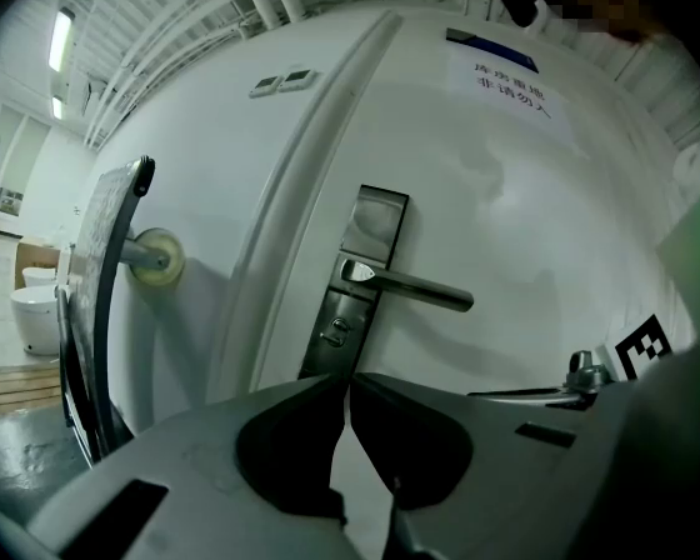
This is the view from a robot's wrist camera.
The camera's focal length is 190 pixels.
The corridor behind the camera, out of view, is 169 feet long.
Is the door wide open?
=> No, it's closed.
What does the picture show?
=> A wide-angle view of a gripper in front of a white door with a metal handle and a paper sign, with white toilets off to the left.
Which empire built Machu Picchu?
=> Machu Picchu was built by the Inca Empire.
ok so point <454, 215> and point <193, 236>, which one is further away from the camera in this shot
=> Point <193, 236>.
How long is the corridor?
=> The corridor is 169 feet long.
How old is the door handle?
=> I can't tell the handle's age from this photo.
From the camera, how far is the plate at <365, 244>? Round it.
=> 0.24 meters.
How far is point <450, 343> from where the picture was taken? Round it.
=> 0.22 meters.
